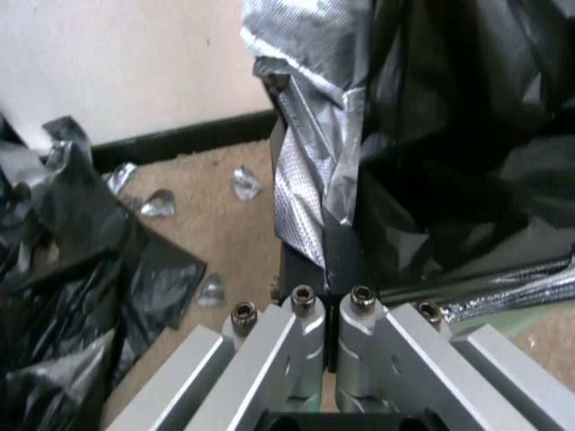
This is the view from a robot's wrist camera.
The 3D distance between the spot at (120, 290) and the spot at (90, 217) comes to 0.128 meters.
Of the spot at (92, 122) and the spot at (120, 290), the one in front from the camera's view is the spot at (120, 290).
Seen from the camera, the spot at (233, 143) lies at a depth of 0.597 meters.
